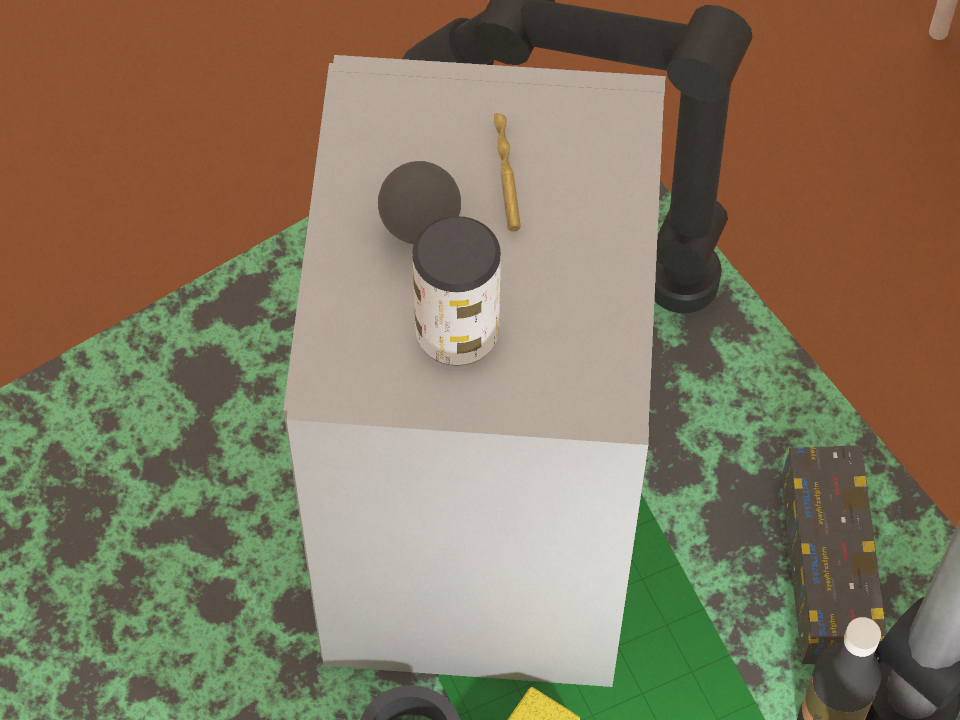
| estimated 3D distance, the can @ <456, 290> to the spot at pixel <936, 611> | 2 feet |
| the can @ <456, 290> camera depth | 6 feet |
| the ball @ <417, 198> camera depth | 6 feet |
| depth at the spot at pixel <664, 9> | 11 feet |
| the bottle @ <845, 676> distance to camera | 7 feet |
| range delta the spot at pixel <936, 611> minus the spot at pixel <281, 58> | -5 feet |
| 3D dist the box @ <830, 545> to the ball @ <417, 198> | 2 feet |
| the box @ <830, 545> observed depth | 7 feet |
